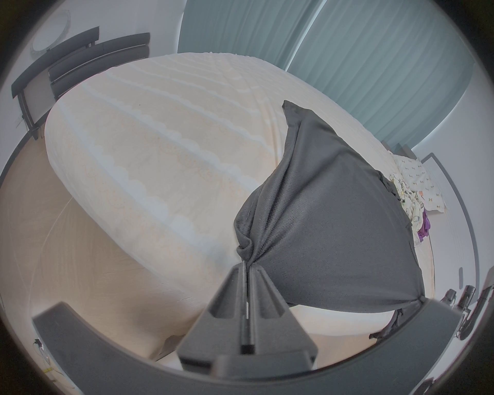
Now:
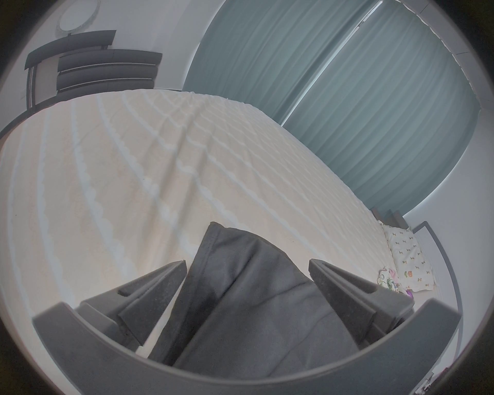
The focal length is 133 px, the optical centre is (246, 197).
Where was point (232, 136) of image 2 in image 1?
[261, 76]
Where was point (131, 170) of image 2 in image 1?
[225, 86]
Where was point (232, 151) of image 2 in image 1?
[268, 83]
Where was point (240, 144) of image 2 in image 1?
[269, 80]
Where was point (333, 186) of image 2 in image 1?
[341, 114]
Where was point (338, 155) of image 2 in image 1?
[342, 94]
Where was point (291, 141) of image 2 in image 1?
[299, 82]
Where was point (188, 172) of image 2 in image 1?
[256, 88]
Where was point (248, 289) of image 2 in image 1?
[312, 127]
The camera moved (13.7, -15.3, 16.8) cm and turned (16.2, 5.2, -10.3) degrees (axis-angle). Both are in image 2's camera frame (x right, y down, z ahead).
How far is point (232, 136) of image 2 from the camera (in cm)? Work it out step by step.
Match in image 1: (261, 76)
Lens distortion: too large to triangulate
Depth ~ 39.2 cm
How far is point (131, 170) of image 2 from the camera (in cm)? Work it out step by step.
Match in image 1: (225, 86)
Lens distortion: too large to triangulate
Depth ~ 15.9 cm
